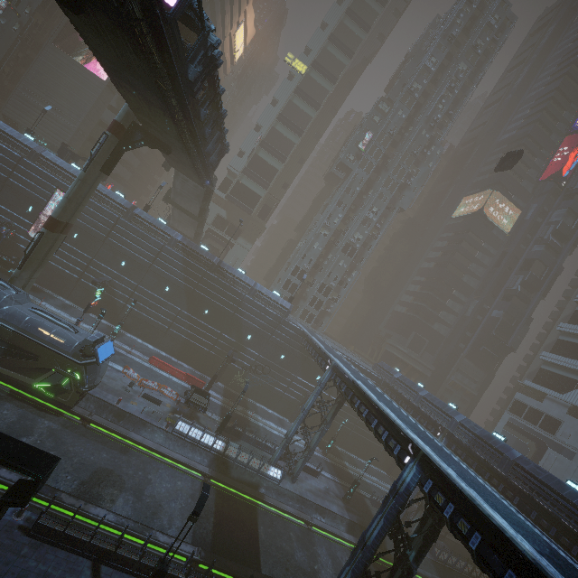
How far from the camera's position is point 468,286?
61.4 metres

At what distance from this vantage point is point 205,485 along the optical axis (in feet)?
42.4

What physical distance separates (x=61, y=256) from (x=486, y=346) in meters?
71.8

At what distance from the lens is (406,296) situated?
220ft

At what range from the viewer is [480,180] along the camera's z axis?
219 ft

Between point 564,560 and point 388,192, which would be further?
point 388,192

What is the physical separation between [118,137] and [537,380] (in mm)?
68771

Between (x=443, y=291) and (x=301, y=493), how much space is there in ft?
163

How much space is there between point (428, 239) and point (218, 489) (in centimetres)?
6653

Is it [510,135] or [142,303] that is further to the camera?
[510,135]

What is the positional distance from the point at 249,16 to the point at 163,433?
8367 centimetres

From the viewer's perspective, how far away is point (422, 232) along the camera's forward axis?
71062 mm

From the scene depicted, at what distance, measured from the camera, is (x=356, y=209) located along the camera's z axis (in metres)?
56.5

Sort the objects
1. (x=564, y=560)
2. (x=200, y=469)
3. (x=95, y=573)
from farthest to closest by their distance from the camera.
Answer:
(x=200, y=469)
(x=95, y=573)
(x=564, y=560)

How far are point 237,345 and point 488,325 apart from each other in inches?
1997

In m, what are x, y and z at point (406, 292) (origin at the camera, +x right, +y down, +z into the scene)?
(27.65, 0.74, 67.81)

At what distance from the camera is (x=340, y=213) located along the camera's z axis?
2143 inches

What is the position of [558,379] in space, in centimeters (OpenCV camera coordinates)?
(4431, 1492, 4750)

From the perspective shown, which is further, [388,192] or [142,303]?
[388,192]

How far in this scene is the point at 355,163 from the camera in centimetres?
5572

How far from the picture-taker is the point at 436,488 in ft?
42.3

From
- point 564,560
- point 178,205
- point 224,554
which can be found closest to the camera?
point 564,560

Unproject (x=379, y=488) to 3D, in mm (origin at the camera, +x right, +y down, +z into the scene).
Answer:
(11915, 26141, 37938)
